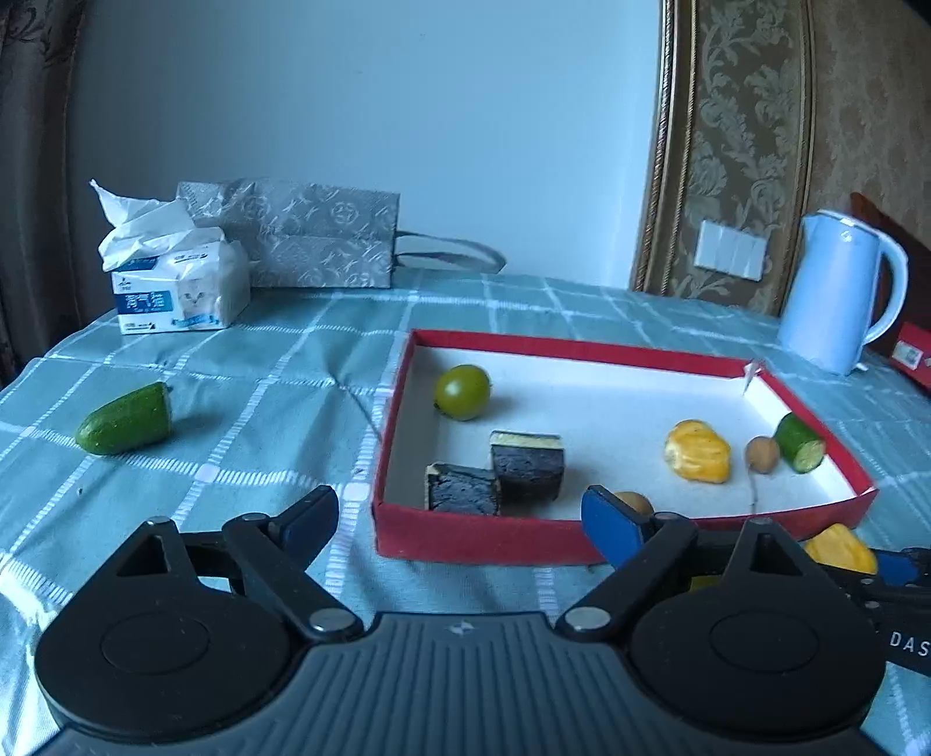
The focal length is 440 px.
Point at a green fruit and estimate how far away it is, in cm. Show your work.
Position in the image: (464, 389)
Opposite edges: (450, 417), (475, 365)
Size in pixels = sqrt((475 - 450)^2 + (417 - 365)^2) = 58 px
Actual size ≈ 3.6 cm
Distance from the camera = focal length * actual size / size in pixels = 440 * 3.6 / 58 = 27.3 cm
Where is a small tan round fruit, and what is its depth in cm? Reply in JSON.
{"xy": [761, 450], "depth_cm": 24.4}
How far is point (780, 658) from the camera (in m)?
0.041
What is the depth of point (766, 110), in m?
0.573
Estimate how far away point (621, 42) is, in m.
0.573
